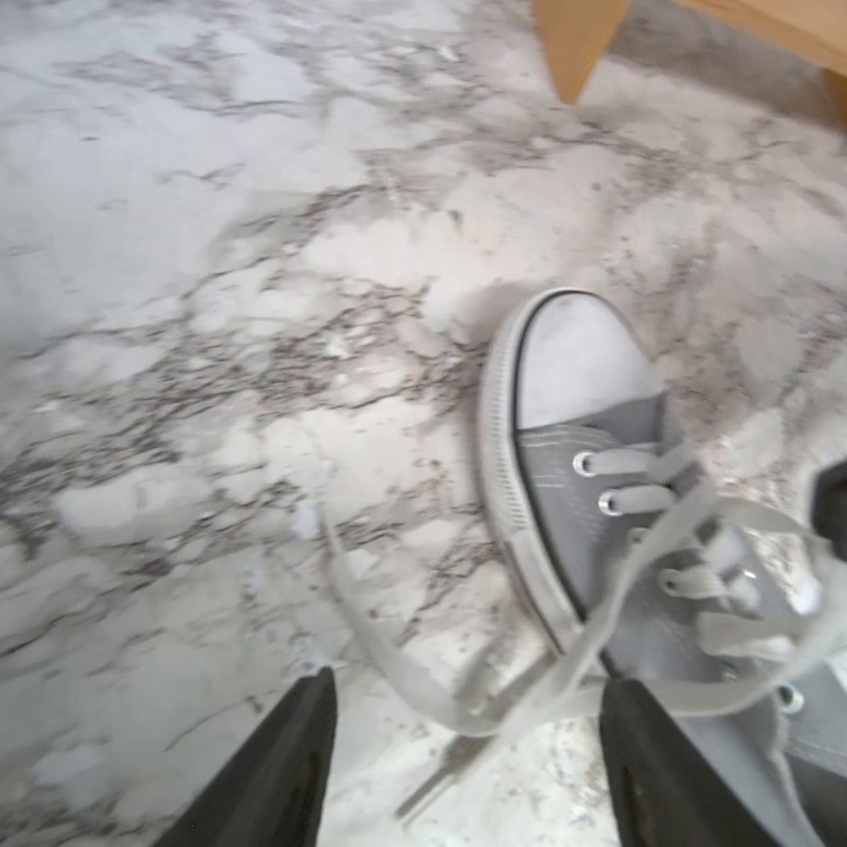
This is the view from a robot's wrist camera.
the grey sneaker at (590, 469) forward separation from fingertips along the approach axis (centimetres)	8
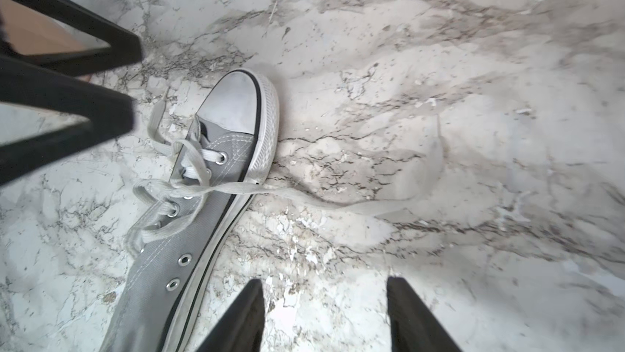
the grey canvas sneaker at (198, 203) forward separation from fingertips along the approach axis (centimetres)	8
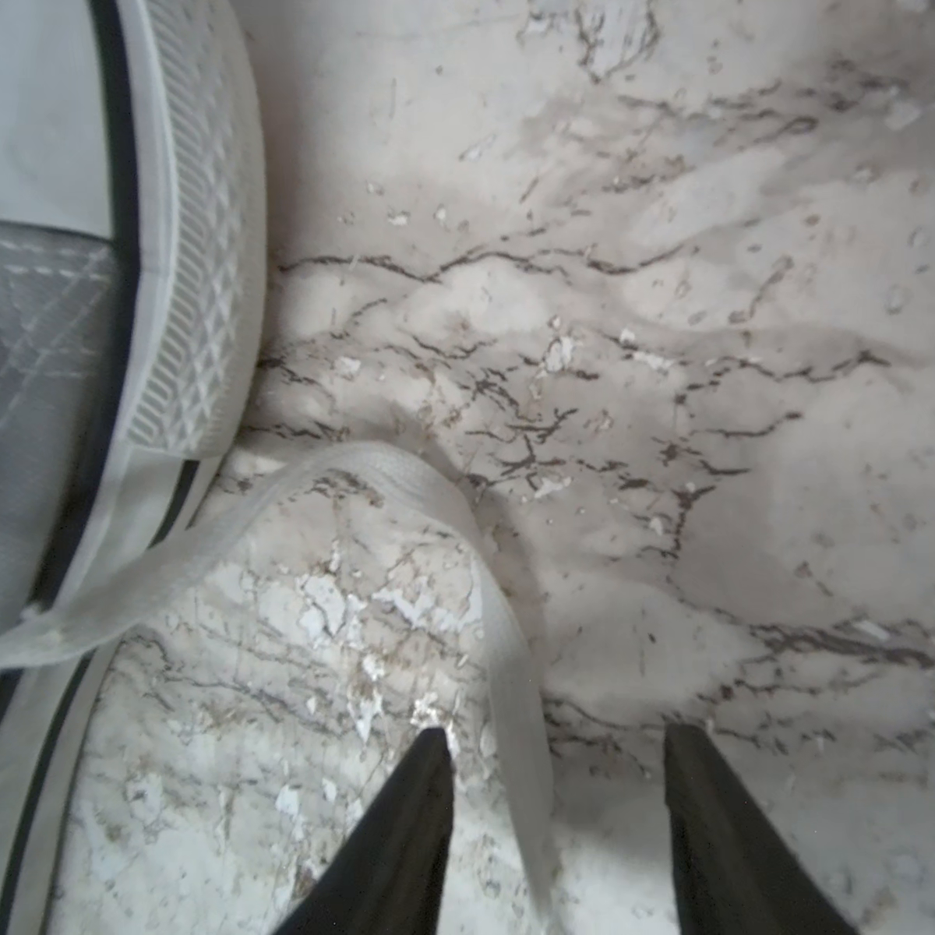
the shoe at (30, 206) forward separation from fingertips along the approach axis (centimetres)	2
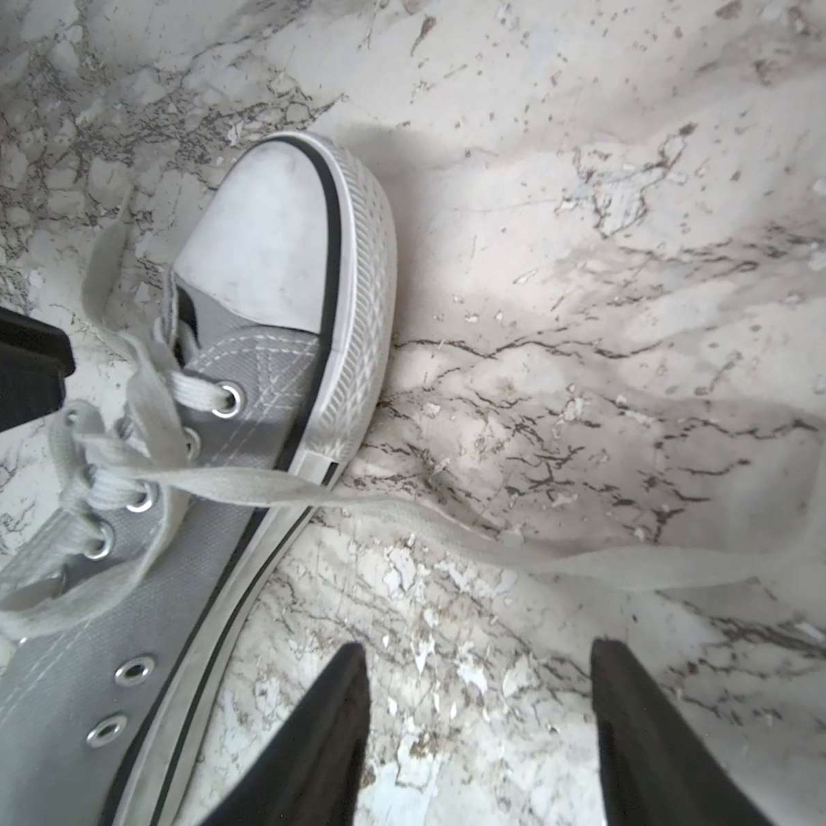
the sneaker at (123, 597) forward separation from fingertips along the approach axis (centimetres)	2
